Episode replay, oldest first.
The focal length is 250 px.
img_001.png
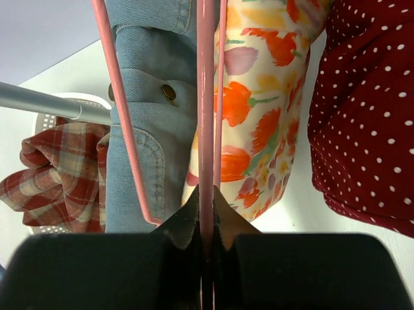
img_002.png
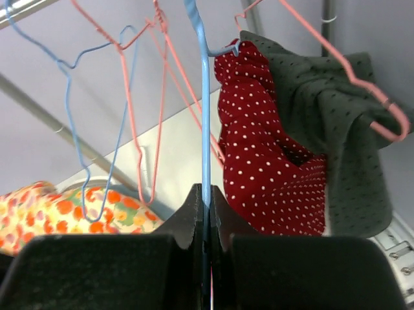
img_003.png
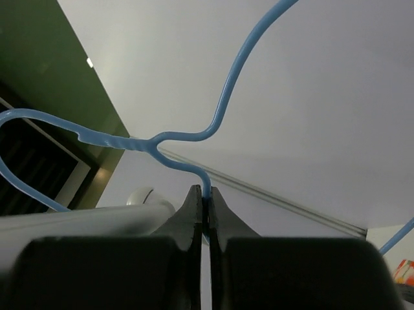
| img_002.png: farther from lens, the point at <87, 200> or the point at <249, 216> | the point at <87, 200> |
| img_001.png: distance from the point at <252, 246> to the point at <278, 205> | 0.467 metres |
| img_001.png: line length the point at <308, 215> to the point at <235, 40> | 0.368 metres |
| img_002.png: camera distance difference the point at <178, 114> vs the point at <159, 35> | 0.214 metres |
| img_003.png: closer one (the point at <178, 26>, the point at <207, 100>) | the point at <178, 26> |
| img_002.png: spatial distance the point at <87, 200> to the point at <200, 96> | 0.500 metres |
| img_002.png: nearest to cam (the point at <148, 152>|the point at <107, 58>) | the point at <107, 58> |
